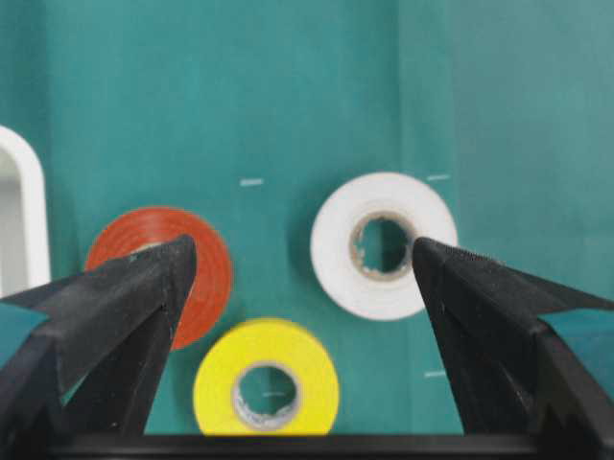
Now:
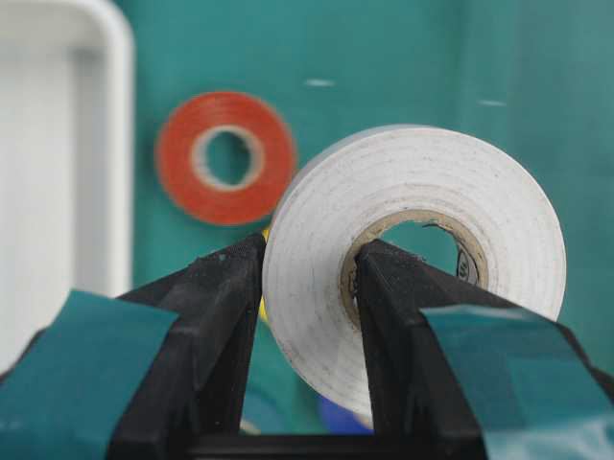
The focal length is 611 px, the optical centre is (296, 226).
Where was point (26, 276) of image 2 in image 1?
out of view
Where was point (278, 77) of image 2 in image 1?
[207, 180]
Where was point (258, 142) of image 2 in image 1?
hidden
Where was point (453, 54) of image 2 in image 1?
[389, 131]
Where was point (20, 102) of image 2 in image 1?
out of view
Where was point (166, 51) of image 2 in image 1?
[87, 170]
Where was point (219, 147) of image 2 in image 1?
hidden
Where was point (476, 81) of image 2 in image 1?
[418, 157]
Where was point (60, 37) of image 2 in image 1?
out of view
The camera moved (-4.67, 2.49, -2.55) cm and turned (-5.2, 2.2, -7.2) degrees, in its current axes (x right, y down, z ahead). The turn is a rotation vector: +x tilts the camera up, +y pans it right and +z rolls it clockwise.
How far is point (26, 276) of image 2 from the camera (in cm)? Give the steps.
In image 1: out of view, so can't triangulate
Depth by eye ≈ 36.9 cm
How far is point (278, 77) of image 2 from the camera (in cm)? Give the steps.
In image 1: (207, 180)
Lens distortion: small
Corrected for the turn = (207, 180) rotated by (5.2, -2.2, 7.2) degrees = (192, 111)
Shift in x = 192 − 278 = -86 px
Pixels from centre = 192 − 296 = -104 px
Depth = (focal length × move right − pixels from centre × move ahead) / shift = (611 × (-4.67) − (-104) × (-2.55)) / (-86) = (-2853.37 − 265.2) / (-86) = -3118.57 / (-86) = 36.3 cm
